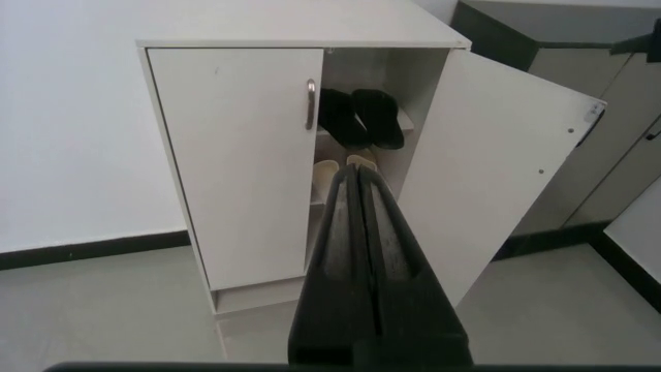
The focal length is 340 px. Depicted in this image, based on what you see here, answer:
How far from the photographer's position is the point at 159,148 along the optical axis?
85.8cm

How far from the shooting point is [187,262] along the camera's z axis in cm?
108.7

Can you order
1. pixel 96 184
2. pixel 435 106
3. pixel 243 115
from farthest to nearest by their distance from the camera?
pixel 96 184 → pixel 435 106 → pixel 243 115

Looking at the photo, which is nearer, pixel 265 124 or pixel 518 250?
pixel 265 124

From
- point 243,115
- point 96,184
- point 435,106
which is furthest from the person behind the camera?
point 96,184

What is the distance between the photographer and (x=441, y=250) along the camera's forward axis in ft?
2.69

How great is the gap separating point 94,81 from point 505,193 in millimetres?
866

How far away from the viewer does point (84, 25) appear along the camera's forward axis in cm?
65.1

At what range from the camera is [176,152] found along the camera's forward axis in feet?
1.81

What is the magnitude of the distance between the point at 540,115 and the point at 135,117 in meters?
0.83

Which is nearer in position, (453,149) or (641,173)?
(453,149)

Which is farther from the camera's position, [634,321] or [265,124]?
[634,321]

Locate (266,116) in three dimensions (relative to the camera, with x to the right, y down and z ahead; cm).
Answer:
(-10.1, -11.9, 55.7)

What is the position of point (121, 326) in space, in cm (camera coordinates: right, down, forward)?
(-57.2, 37.8, 93.2)

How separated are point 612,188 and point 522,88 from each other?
0.85m

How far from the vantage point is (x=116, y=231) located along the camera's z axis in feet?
3.35

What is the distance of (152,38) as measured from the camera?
1.415 ft

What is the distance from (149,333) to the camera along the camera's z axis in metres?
0.93

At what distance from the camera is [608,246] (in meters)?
1.33

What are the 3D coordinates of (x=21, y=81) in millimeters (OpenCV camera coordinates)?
(-624, -219, 689)

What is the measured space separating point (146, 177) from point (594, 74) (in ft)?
3.56

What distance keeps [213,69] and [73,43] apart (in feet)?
1.32

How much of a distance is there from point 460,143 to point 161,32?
53.1 cm
